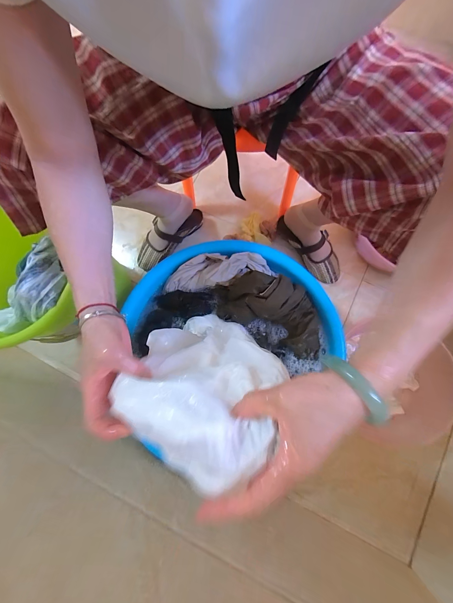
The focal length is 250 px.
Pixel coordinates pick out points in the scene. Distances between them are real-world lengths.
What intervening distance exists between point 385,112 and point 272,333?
0.42 metres

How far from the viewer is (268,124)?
44.8 cm

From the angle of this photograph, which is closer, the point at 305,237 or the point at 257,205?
the point at 305,237

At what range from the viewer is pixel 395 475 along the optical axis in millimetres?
650

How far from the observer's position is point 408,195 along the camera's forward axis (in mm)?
338

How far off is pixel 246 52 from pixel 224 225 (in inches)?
24.26

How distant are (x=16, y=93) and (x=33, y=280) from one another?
273mm

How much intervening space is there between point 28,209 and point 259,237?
1.758ft

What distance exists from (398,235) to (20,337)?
70.1 centimetres

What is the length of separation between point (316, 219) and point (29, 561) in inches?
29.13

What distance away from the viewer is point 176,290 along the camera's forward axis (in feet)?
1.89

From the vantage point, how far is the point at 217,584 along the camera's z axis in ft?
1.05

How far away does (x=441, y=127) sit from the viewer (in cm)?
30.1

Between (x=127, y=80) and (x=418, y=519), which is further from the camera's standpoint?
(x=418, y=519)

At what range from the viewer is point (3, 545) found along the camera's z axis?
25.2 cm

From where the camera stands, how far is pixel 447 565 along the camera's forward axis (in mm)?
523

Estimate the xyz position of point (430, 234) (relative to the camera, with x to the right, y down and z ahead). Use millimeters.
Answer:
(184, -61, 223)

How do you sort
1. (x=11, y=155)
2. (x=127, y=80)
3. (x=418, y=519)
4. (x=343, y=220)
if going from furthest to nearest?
1. (x=418, y=519)
2. (x=343, y=220)
3. (x=127, y=80)
4. (x=11, y=155)

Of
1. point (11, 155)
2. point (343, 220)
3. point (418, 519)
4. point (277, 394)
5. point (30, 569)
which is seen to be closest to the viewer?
point (277, 394)

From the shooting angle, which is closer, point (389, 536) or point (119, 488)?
point (119, 488)

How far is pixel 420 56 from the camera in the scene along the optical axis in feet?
1.07

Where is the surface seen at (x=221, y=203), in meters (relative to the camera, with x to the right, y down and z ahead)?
(-0.017, -0.312, 0.784)

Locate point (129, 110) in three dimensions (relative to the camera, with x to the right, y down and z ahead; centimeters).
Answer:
(-14.7, -28.9, 37.3)
